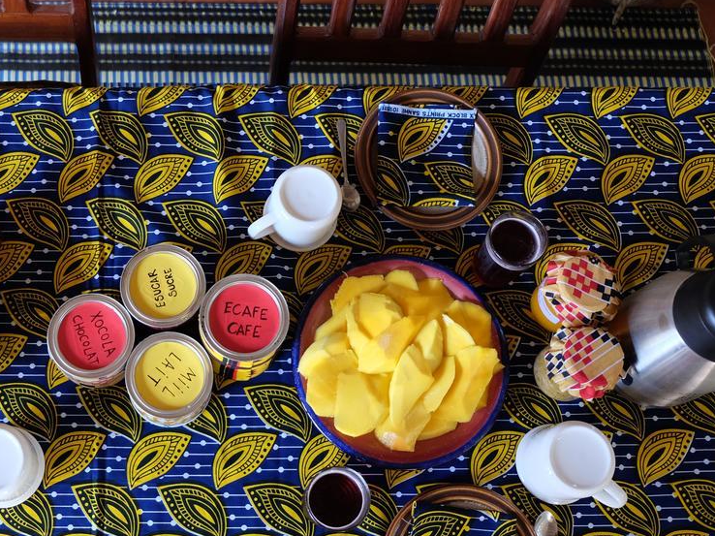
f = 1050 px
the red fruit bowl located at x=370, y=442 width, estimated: 26cm
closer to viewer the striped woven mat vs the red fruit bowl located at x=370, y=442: the red fruit bowl
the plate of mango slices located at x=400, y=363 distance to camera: 119cm
